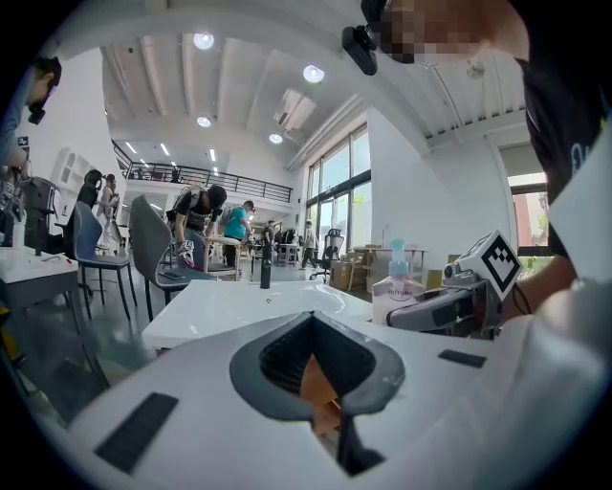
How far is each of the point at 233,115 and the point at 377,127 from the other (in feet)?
18.079

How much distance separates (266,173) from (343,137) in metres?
3.630

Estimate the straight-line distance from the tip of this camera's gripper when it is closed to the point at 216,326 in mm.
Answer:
285

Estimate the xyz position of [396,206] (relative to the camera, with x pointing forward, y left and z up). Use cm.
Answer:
(233.4, -158.1, 64.2)

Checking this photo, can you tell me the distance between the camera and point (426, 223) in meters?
1.857

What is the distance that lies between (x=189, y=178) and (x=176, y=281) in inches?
253.59

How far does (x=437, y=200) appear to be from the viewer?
1.706 metres

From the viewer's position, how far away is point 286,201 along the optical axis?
21.280ft

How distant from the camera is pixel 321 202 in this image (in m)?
5.015

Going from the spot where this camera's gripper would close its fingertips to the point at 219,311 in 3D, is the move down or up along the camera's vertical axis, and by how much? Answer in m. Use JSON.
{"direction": "down", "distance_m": 0.132}

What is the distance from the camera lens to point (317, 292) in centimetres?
58.6

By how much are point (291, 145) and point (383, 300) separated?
7272mm

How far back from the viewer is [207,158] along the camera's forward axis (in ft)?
19.449

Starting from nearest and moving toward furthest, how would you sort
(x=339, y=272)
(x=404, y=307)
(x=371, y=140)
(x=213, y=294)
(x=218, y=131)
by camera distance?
1. (x=404, y=307)
2. (x=213, y=294)
3. (x=339, y=272)
4. (x=371, y=140)
5. (x=218, y=131)

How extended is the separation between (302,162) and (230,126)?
3696 mm

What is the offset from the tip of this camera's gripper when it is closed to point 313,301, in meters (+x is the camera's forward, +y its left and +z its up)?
(0.381, -0.009, -0.160)

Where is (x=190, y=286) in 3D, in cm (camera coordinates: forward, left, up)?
(42.9, 42.6, -16.2)

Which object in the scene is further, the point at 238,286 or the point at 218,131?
the point at 218,131

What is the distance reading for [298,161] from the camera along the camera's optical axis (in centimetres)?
578.0

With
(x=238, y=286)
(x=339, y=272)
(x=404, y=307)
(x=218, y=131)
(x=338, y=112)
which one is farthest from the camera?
(x=218, y=131)

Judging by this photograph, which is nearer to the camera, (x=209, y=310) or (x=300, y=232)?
(x=209, y=310)

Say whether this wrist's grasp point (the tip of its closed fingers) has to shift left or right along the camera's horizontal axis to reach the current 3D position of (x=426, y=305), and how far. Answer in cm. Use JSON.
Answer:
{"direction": "right", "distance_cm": 12.0}

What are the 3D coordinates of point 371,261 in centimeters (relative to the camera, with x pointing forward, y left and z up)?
(249.6, -114.7, -36.0)

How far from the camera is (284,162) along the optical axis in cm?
633.8

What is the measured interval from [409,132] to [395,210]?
1302mm

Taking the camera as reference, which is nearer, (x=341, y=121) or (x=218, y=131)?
(x=341, y=121)

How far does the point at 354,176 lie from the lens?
3622 mm
